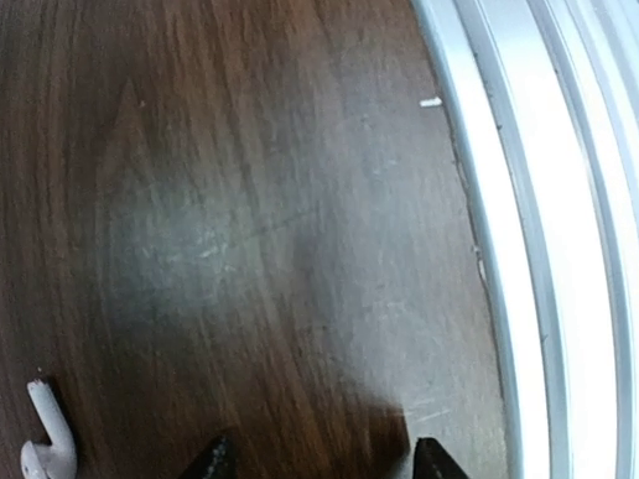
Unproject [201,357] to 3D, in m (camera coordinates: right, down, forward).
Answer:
(-0.029, 0.029, 0.096)

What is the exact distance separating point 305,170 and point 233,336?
4.4cm

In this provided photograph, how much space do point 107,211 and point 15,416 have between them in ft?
0.218

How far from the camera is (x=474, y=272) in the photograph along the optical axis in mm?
104

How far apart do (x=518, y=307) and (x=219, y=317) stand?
3.10 inches

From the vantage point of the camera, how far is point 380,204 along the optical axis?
103 mm

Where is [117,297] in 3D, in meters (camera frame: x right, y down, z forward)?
(-0.051, 0.014, 0.095)

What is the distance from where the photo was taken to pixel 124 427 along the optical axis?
0.305 ft

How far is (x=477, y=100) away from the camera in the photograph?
10.8cm

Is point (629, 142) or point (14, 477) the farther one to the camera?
point (629, 142)

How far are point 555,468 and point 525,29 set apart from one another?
0.140 m

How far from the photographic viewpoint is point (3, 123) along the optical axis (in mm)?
95

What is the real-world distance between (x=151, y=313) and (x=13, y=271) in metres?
0.044

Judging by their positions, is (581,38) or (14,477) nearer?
(14,477)

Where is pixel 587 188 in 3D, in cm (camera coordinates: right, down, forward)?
(8.2, -1.6, 10.9)

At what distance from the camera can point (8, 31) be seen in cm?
9.6

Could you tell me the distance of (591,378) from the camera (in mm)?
105

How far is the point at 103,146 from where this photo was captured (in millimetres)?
98

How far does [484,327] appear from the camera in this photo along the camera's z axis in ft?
0.340

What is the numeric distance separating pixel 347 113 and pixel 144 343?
0.078 meters
